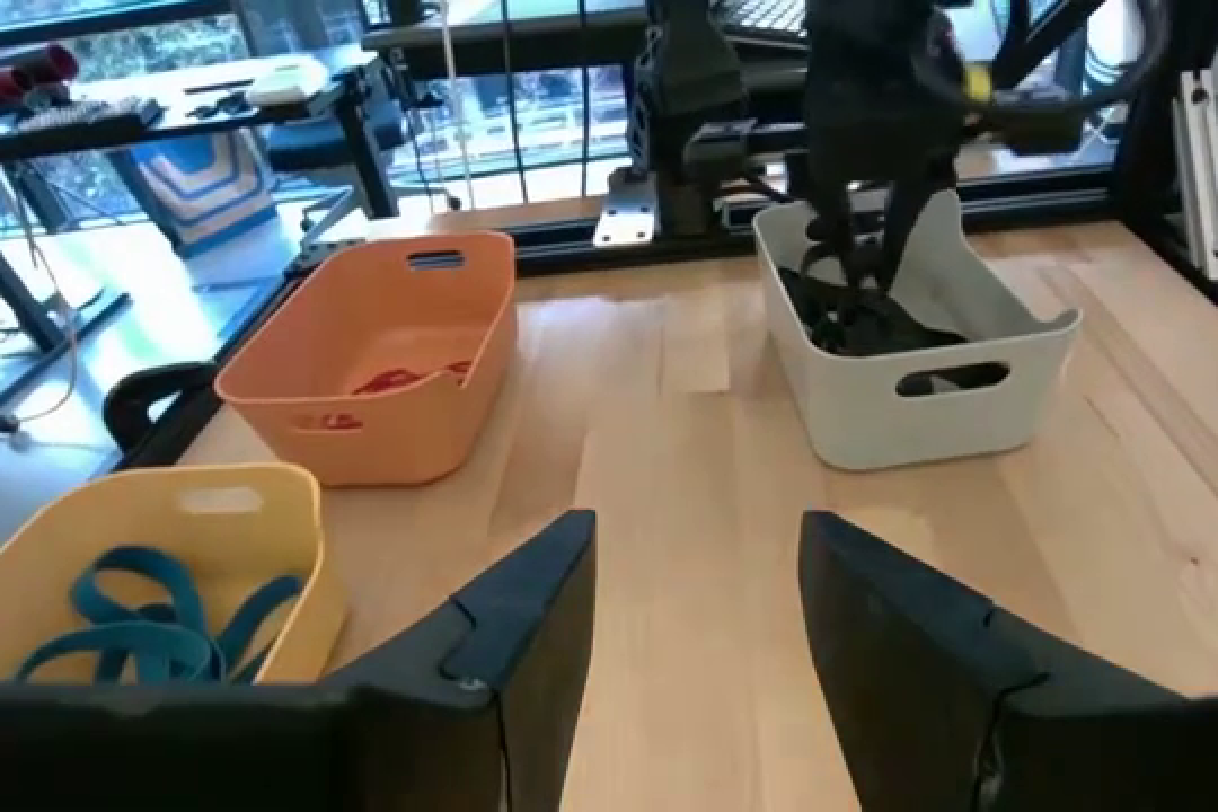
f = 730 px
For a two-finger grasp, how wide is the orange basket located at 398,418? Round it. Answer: 0.17 m
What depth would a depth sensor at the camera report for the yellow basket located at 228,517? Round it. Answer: 0.37 m
